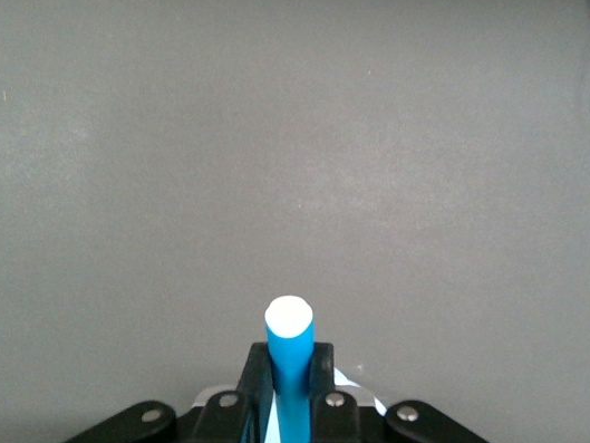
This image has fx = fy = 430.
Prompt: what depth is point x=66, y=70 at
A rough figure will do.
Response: It's roughly 12 inches from the lens.

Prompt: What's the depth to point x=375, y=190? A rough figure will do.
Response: The camera is 12 inches from point x=375, y=190.

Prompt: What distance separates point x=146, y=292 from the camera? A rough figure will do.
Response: The camera is 11 inches from point x=146, y=292.

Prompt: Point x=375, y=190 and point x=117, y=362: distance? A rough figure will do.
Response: It comes to 8 inches.

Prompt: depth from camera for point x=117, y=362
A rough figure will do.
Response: 11 inches.

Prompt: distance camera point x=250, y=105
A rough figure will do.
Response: The camera is 12 inches from point x=250, y=105.

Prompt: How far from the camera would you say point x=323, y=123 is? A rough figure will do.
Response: 12 inches or so.

